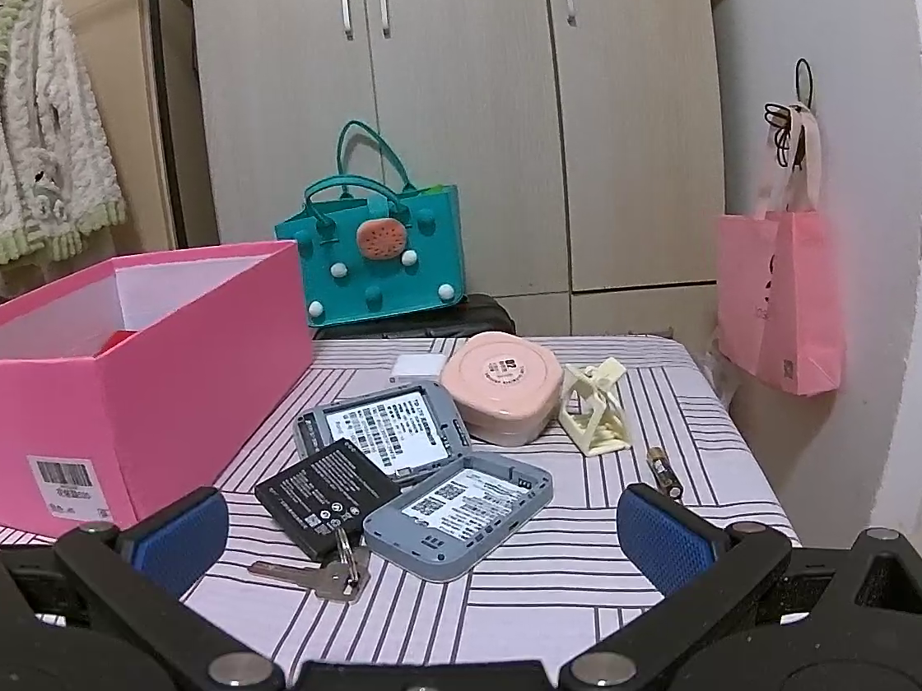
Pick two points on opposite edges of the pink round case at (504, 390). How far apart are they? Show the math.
True size: about 7.0 cm
Opposite edges: (444, 370), (555, 407)
Size in the image = sqrt((555 - 444)^2 + (407 - 370)^2) = 117 px
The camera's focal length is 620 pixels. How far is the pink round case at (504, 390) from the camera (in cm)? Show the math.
Depth = focal length * true size / size in the image = 620 * 7.0 / 117 = 37.1 cm
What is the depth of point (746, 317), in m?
0.86
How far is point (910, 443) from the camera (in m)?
0.56
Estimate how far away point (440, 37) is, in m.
1.04
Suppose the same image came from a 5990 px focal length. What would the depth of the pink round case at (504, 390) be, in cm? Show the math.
Depth = focal length * true size / size in the image = 5990 * 7.0 / 117 = 358.4 cm
